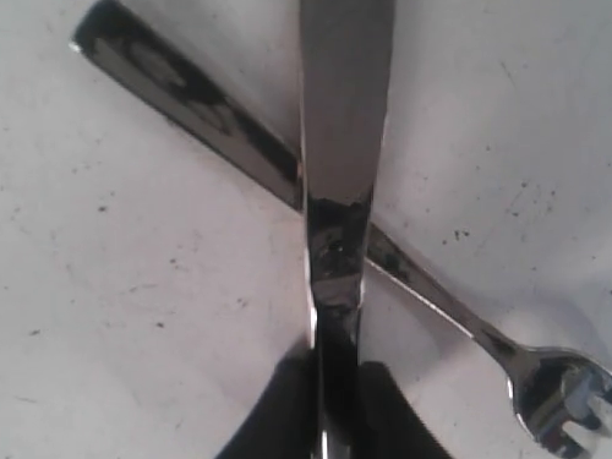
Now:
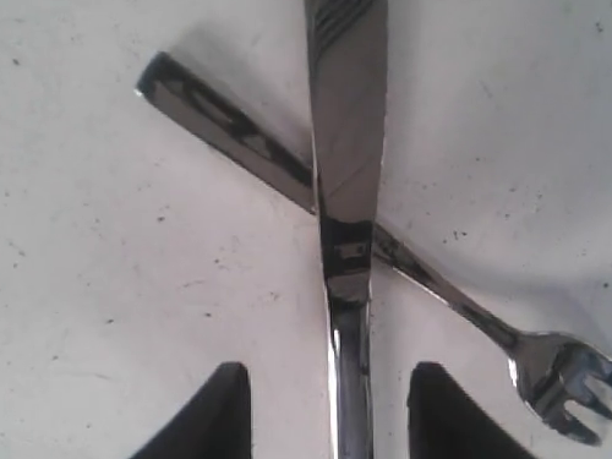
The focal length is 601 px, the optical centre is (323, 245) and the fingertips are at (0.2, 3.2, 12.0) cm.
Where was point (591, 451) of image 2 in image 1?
out of view
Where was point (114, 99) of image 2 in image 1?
[43, 54]
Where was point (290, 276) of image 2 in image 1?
[263, 280]
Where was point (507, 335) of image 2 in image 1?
[505, 348]
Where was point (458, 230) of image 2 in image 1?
[460, 230]
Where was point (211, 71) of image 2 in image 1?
[173, 25]
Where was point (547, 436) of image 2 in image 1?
[536, 453]
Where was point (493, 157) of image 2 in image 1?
[505, 146]
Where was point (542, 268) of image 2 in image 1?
[549, 274]
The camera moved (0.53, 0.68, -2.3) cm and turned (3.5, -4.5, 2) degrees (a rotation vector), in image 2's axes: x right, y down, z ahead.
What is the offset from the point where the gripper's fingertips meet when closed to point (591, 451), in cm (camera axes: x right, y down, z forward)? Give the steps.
Same point in image 1: out of view, so can't triangulate
Estimated depth: about 17.3 cm
Right of the camera: about 7.6 cm
Down from the camera: about 5.8 cm
From the fingertips = (right, down, depth) - fingertips = (7.6, 5.8, 17.3) - (0.2, 3.2, 12.0) = (7.4, 2.6, 5.3) cm
Would the fingertips close on that exact spot? no
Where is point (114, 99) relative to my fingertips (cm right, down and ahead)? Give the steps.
Same point in image 1: (43, 54)
Lens distortion: small
Corrected for the turn = (43, 54) rotated by (-3.5, 4.5, -2) degrees = (97, 108)
Parallax in x = 97 - 114 = -17 px
Pixels from centre = 97 - 323 = -226 px
Depth = (focal length * move right - pixels from centre * move ahead) / parallax = (601 * 0.53 - (-226) * (-2.3)) / (-17) = (318.53 - 519.8) / (-17) = -201.27 / (-17) = 11.8 cm
Right of the camera = (x - centre x) * depth / focal length = (114 - 323) * 11.8 / 601 = -4.1 cm
Down from the camera = (y - centre y) * depth / focal length = (99 - 245) * 11.8 / 601 = -2.9 cm
From the fingertips = (right, down, depth) - fingertips = (-4.1, -2.9, 11.8) - (0.2, 3.2, 12.0) = (-4.3, -6.1, -0.2) cm
Would the fingertips close on that exact spot? no
